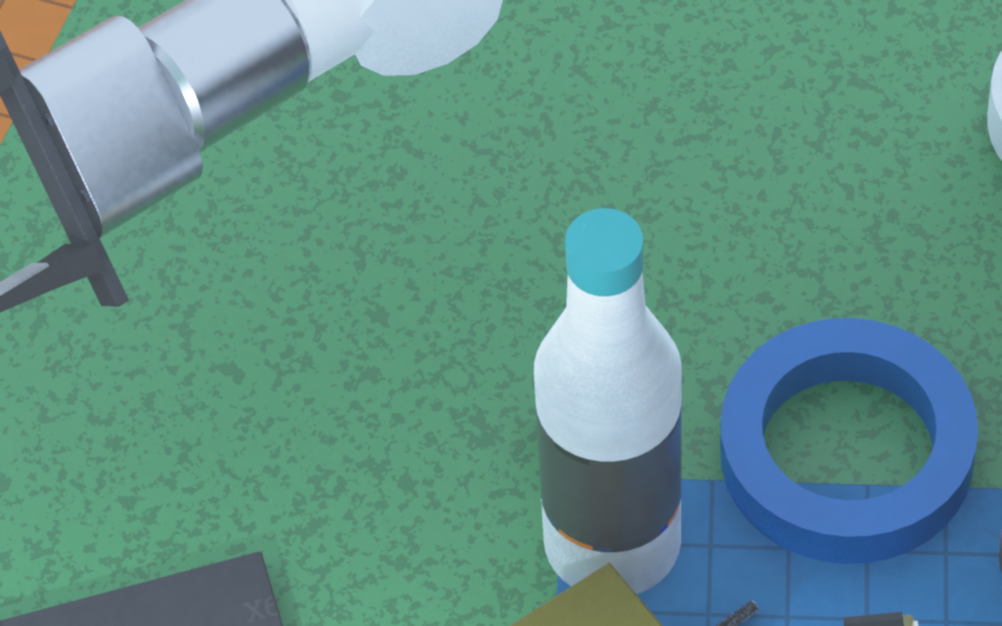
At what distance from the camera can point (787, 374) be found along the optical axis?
5.476ft

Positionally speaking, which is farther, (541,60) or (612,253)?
(541,60)

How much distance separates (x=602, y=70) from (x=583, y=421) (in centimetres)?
31.7

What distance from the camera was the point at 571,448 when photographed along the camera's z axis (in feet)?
5.05

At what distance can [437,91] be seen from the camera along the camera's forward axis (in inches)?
70.51

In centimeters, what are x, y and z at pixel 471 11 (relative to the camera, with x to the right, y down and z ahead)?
(-1.2, -12.7, 158.8)

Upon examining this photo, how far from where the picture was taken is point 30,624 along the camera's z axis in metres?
1.62

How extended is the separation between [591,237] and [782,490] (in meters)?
0.22

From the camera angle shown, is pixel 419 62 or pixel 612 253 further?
pixel 419 62

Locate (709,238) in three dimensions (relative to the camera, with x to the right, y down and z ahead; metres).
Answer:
(0.096, -0.034, 1.739)

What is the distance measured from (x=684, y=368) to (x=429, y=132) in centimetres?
17.8

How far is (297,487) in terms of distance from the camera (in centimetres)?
167.4

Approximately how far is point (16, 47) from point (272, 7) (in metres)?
1.32

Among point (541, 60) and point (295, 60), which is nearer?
point (295, 60)

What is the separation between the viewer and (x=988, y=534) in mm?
1647

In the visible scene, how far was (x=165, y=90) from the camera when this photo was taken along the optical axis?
1.52m

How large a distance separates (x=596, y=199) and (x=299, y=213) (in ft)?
0.45

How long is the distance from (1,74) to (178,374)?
0.26 metres

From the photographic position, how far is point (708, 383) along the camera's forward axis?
66.77 inches

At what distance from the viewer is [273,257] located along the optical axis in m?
1.74

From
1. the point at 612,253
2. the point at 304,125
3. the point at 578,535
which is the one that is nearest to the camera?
the point at 612,253

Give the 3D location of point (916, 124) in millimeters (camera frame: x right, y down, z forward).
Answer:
(194, -88, 1770)

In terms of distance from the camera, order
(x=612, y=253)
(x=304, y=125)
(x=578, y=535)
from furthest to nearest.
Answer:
1. (x=304, y=125)
2. (x=578, y=535)
3. (x=612, y=253)
